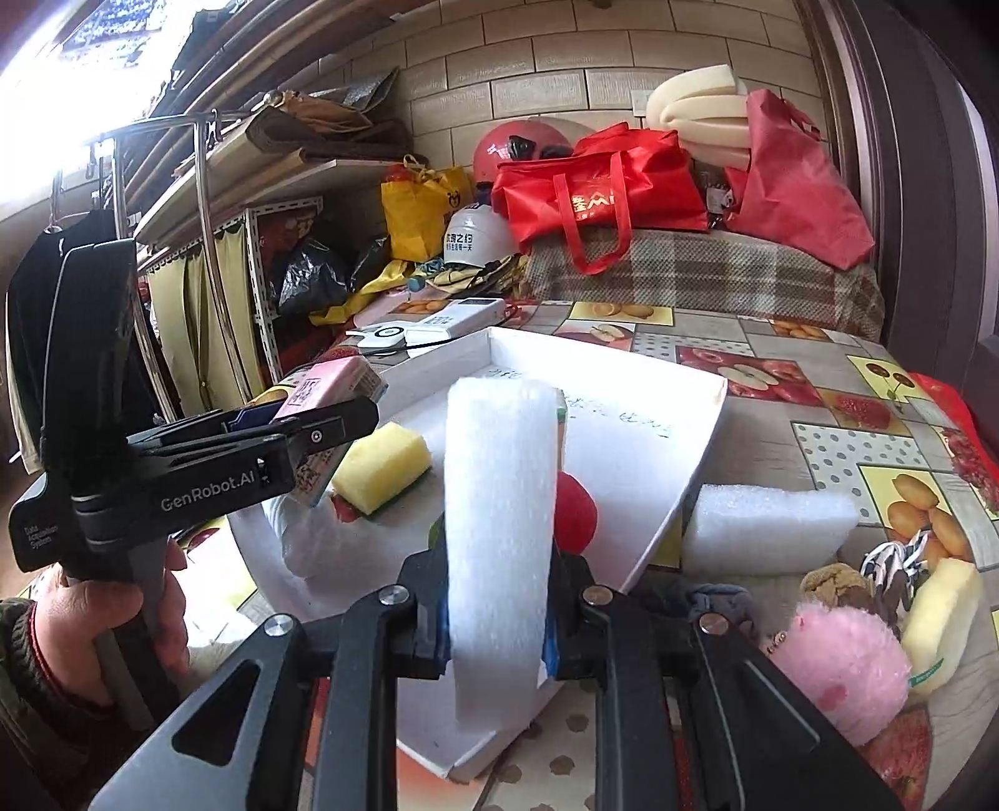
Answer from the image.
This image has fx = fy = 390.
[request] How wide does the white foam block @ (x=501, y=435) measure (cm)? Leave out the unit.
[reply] 2.0
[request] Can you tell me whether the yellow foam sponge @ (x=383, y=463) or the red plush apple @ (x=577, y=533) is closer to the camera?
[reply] red plush apple
